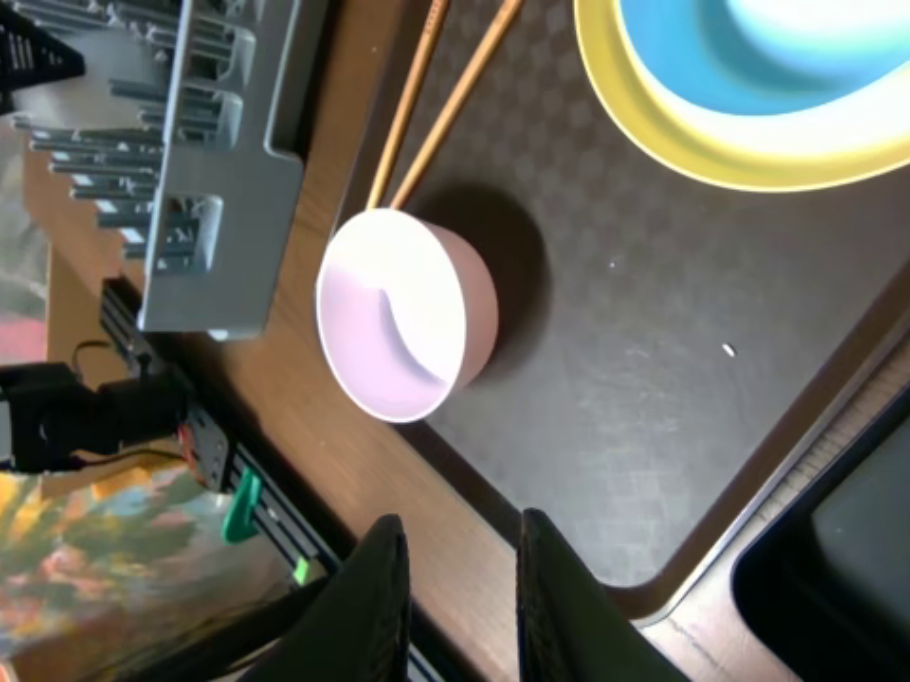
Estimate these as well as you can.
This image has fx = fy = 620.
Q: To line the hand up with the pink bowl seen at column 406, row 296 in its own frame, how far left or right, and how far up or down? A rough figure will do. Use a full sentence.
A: Aligning the claw with the pink bowl seen at column 406, row 296 in the gripper's frame takes 3 cm to the left and 7 cm down.
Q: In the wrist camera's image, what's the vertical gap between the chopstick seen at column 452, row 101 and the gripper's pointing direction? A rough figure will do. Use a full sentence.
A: From the hand camera's perspective, the chopstick seen at column 452, row 101 is offset from the gripper centerline by 5 cm up.
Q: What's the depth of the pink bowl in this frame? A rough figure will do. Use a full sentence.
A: The pink bowl appears at a camera distance of 39 cm.
